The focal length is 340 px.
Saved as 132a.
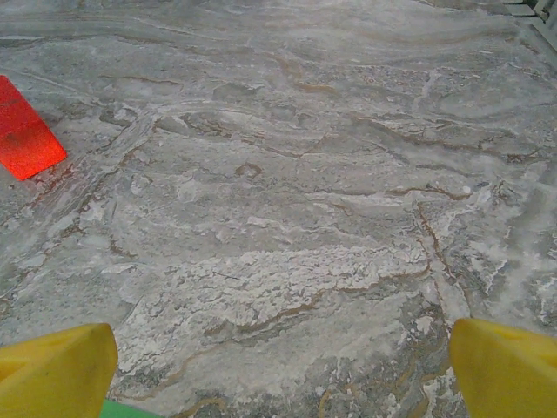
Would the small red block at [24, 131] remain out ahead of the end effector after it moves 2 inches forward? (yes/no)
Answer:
Yes
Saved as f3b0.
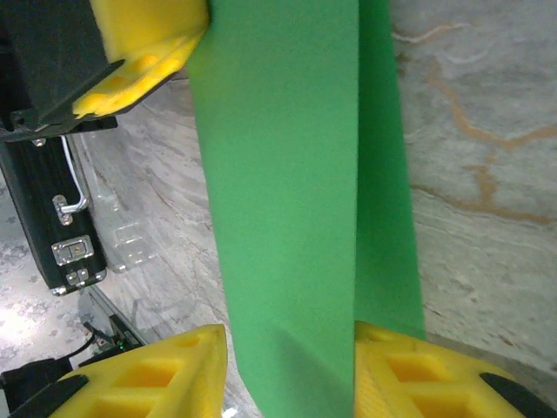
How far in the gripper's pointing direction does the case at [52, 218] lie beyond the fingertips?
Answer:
Approx. 11 inches
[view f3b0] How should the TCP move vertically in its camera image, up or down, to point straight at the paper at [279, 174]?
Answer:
Up
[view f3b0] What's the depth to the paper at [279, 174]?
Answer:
Approx. 4 inches
